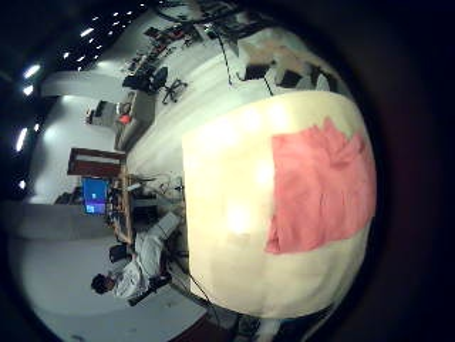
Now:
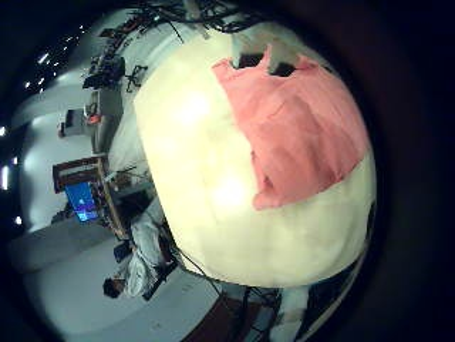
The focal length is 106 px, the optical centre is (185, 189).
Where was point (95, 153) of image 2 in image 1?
[116, 149]
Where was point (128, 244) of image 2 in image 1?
[125, 248]
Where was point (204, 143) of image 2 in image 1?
[241, 214]
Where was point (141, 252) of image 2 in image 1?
[140, 261]
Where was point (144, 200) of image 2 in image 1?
[152, 210]
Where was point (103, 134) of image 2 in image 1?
[128, 135]
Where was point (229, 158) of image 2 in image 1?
[255, 232]
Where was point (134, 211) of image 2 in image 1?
[140, 218]
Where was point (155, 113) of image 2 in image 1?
[205, 166]
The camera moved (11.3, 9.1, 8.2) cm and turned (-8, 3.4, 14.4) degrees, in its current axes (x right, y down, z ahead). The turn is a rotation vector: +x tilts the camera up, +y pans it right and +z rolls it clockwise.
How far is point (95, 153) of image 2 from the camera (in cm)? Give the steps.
In image 1: (116, 149)
Lens distortion: too large to triangulate
Depth ≈ 299.8 cm
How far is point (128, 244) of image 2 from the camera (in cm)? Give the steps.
In image 1: (125, 248)
Lens distortion: too large to triangulate
Depth ≈ 165.5 cm
